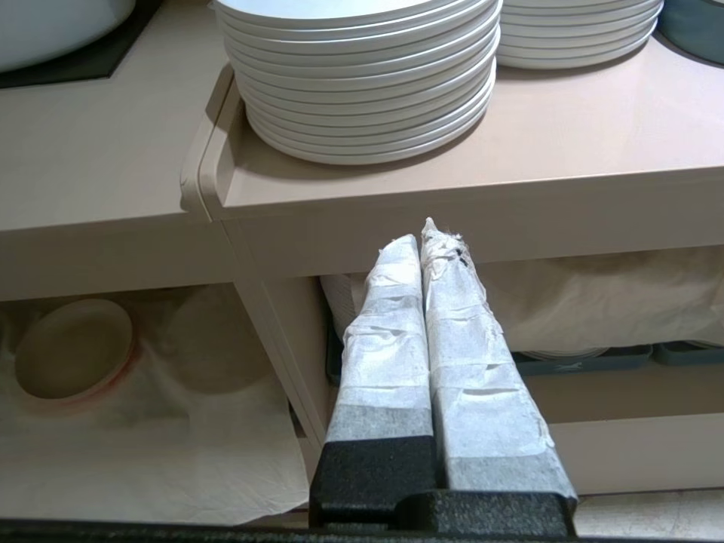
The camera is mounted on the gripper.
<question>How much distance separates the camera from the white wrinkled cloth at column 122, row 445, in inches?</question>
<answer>29.8 in, roughly.</answer>
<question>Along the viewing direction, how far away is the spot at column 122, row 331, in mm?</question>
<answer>It's roughly 844 mm from the lens.</answer>
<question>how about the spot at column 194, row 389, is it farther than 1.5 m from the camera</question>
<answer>nope</answer>
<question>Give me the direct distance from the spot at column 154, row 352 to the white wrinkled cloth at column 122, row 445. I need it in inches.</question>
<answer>Somewhere around 5.9 in.</answer>
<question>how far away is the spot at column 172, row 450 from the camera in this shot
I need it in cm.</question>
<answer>It's roughly 75.4 cm from the lens.</answer>
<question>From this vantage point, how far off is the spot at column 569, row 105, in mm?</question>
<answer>It's roughly 438 mm from the lens.</answer>
